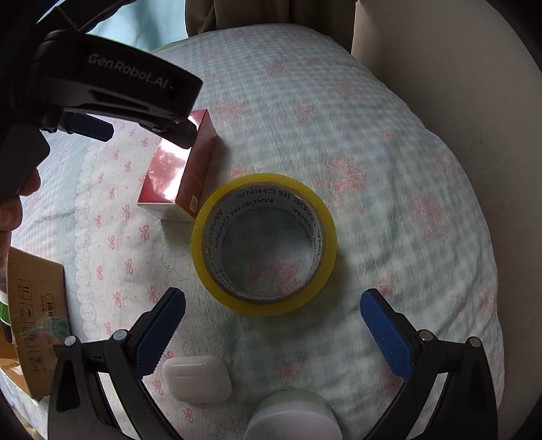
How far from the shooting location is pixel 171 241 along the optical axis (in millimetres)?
171

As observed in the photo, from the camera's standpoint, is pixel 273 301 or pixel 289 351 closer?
pixel 273 301

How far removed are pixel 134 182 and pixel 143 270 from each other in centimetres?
10.0

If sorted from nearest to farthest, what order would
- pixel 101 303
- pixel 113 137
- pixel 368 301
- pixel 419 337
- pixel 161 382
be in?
1. pixel 419 337
2. pixel 368 301
3. pixel 161 382
4. pixel 101 303
5. pixel 113 137

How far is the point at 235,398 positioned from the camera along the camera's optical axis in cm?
12.8

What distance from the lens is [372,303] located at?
0.334 feet

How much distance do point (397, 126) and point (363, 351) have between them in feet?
0.833

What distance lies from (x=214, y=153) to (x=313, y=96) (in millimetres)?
142

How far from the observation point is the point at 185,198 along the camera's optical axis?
15.3 centimetres

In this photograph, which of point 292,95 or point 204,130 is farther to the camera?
point 292,95

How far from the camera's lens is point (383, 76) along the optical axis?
1.260 feet

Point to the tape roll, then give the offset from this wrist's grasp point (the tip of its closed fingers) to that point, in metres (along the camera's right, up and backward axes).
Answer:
(264,244), offset (-0.006, 0.027, -0.037)

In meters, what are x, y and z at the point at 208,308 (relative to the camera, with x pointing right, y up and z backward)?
(-0.049, -0.061, -0.153)

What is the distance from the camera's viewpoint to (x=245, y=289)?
15.7 centimetres

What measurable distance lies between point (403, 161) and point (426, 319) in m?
0.160

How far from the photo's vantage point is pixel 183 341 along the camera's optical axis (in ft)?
0.480

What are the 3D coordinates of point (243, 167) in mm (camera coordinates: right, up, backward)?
(-26, 60, -186)

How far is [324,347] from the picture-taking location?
13.8cm
